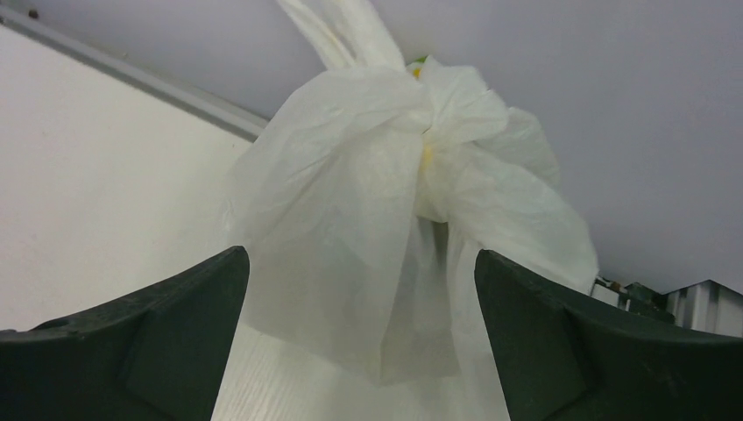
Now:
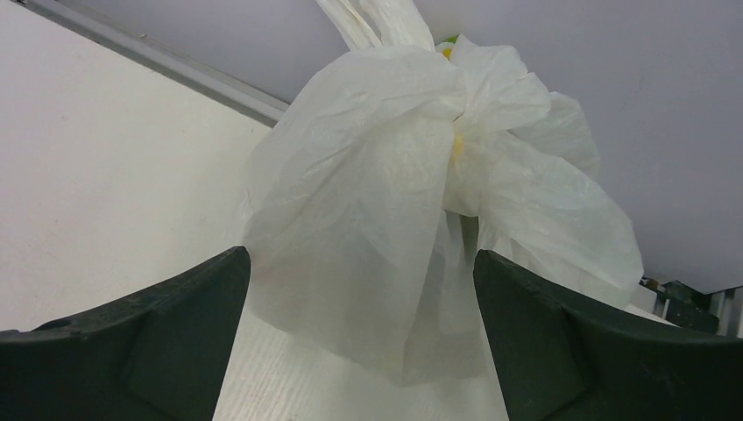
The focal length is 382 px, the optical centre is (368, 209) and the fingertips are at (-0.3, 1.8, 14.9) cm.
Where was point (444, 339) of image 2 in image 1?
[419, 339]
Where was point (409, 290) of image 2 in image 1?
[383, 289]
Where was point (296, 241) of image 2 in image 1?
[276, 244]
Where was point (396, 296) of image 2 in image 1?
[373, 297]
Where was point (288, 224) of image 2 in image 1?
[268, 228]
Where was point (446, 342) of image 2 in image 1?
[420, 341]
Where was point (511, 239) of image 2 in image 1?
[478, 241]
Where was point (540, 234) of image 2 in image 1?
[504, 237]
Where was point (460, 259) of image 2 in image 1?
[432, 261]
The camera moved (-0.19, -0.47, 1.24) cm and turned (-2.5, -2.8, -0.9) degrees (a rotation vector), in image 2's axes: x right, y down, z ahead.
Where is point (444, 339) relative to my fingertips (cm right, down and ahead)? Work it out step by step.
In image 1: (419, 339)
Lens distortion: small
Corrected for the turn = (419, 339) rotated by (2.5, 2.8, 0.9) degrees = (435, 322)
Parallax in y = 322 - 339 = -17 px
Pixels from centre = 322 - 209 = 113 px
Depth = (focal length * move down - pixels from centre * move ahead) / parallax = (382 * (-0.47) - 113 * 1.24) / (-17) = (-179.54 - 140.12) / (-17) = -319.66 / (-17) = 18.8 cm
Right of the camera = (x - centre x) * depth / focal length = (444 - 368) * 18.8 / 382 = 3.7 cm
Down from the camera = (y - centre y) * depth / focal length = (339 - 209) * 18.8 / 382 = 6.4 cm
From the fingertips = (right, down, depth) - fingertips = (3.7, 6.4, 18.8) - (-0.3, 1.8, 14.9) = (4.0, 4.6, 3.9) cm
Would closing now pinch that exact spot? no
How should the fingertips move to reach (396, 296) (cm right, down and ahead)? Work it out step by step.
In image 1: (373, 297)
Lens distortion: small
Corrected for the turn = (373, 297) rotated by (2.5, 2.8, 0.9) degrees = (390, 280)
Parallax in y = 280 - 296 = -16 px
Pixels from centre = 280 - 209 = 71 px
Depth = (focal length * move down - pixels from centre * move ahead) / parallax = (382 * (-0.47) - 71 * 1.24) / (-16) = (-179.54 - 88.04) / (-16) = -267.58 / (-16) = 16.7 cm
Right of the camera = (x - centre x) * depth / focal length = (396 - 368) * 16.7 / 382 = 1.2 cm
Down from the camera = (y - centre y) * depth / focal length = (296 - 209) * 16.7 / 382 = 3.8 cm
From the fingertips = (right, down, depth) - fingertips = (1.2, 3.8, 16.7) - (-0.3, 1.8, 14.9) = (1.5, 2.0, 1.8) cm
Would closing now pinch that exact spot? no
